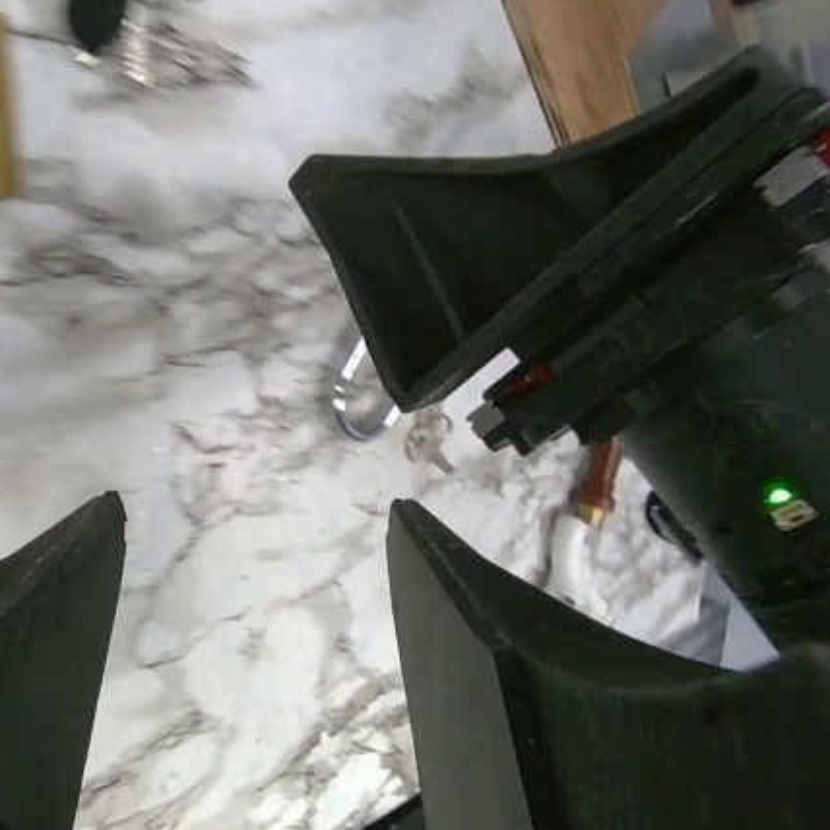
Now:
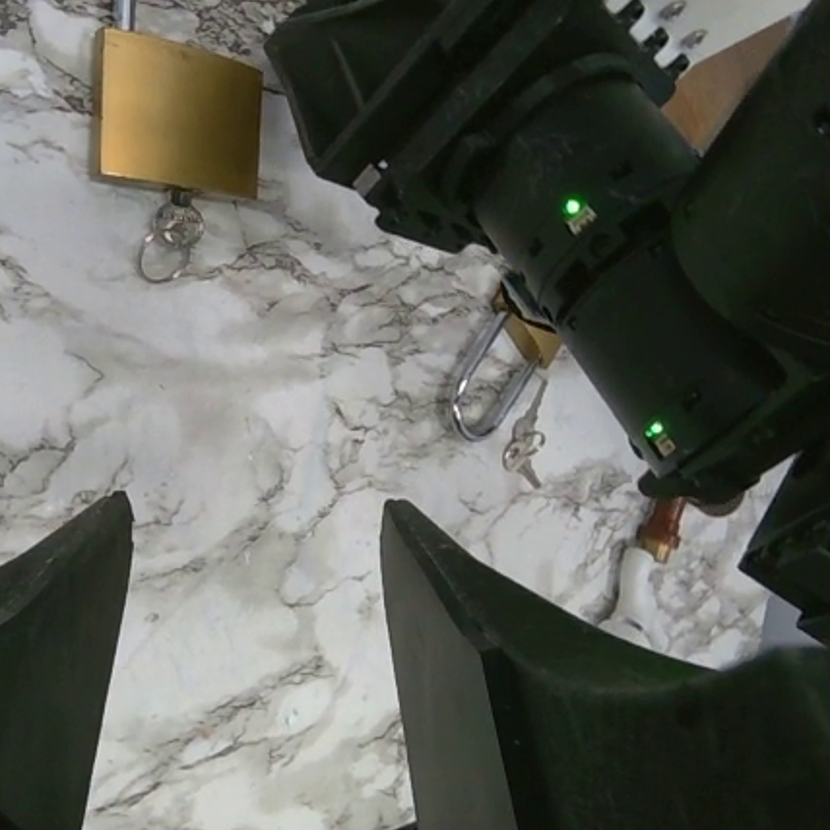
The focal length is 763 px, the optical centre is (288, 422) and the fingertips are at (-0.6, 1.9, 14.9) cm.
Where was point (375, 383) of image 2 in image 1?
[232, 393]
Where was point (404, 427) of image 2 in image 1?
[276, 437]
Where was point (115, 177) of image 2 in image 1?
out of view
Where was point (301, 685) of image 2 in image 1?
[177, 746]
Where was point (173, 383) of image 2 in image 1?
out of view
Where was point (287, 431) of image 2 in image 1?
[119, 471]
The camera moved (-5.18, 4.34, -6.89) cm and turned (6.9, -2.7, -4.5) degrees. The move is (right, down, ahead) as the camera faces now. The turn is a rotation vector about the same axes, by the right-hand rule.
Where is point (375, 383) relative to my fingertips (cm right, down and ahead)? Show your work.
In image 1: (232, 393)
Lens distortion: small
Without the rotation = (232, 393) rotated by (-6.9, 2.7, 4.5) degrees = (267, 482)
Parallax in x = 267 - 375 = -108 px
Pixels from centre = 267 - 288 = -21 px
Depth = (focal length * move right - pixels from centre * move ahead) / parallax = (763 * (-5.18) - (-21) * (-6.89)) / (-108) = (-3952.34 - 144.69) / (-108) = -4097.03 / (-108) = 37.9 cm
Right of the camera = (x - centre x) * depth / focal length = (375 - 288) * 37.9 / 763 = 4.3 cm
Down from the camera = (y - centre y) * depth / focal length = (383 - 422) * 37.9 / 763 = -1.9 cm
Offset = (right, down, depth) - fingertips = (4.3, -1.9, 37.9) - (-0.6, 1.9, 14.9) = (4.9, -3.8, 23.0) cm
Would closing now pinch that exact spot? no
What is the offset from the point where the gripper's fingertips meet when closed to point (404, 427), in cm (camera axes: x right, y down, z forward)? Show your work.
In image 1: (276, 437)
Lens distortion: small
Without the rotation = (276, 437) rotated by (-6.9, 2.7, 4.5) degrees = (307, 530)
Parallax in y = 530 - 427 = 103 px
Pixels from centre = 530 - 422 = 108 px
Depth = (focal length * move down - pixels from centre * move ahead) / parallax = (763 * 4.34 - 108 * (-6.89)) / 103 = (3311.42 - (-744.12)) / 103 = 4055.54 / 103 = 39.4 cm
Right of the camera = (x - centre x) * depth / focal length = (404 - 288) * 39.4 / 763 = 6.0 cm
Down from the camera = (y - centre y) * depth / focal length = (427 - 422) * 39.4 / 763 = 0.3 cm
Offset = (right, down, depth) - fingertips = (6.0, 0.3, 39.4) - (-0.6, 1.9, 14.9) = (6.6, -1.6, 24.5) cm
Would closing now pinch that exact spot? no
